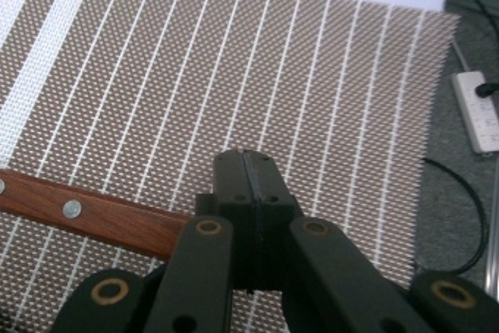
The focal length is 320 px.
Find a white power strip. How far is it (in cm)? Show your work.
Position in the image: (483, 113)
Opposite edges: (465, 72), (491, 151)
Size in pixels = √((491 - 465)² + (151 - 72)²) = 83 px
Real size ≈ 21.9 cm
Depth = focal length × real size / size in pixels = 320 × 21.9 / 83 = 84.4 cm
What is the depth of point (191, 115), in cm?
12.7
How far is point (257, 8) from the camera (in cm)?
14.0
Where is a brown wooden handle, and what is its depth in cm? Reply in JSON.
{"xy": [68, 207], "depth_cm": 10.6}
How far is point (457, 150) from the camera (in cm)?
81.1
